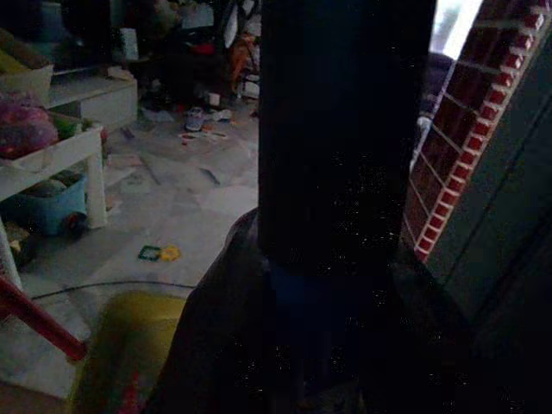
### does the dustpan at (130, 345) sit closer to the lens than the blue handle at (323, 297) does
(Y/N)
N

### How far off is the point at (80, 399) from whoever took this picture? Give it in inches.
about 17.3 in

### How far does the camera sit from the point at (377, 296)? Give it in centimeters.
about 6.2 cm

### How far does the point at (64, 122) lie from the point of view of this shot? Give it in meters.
about 1.091 m

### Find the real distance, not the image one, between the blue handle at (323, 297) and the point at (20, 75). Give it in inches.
about 48.2 in

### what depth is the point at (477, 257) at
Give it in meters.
about 0.492 m

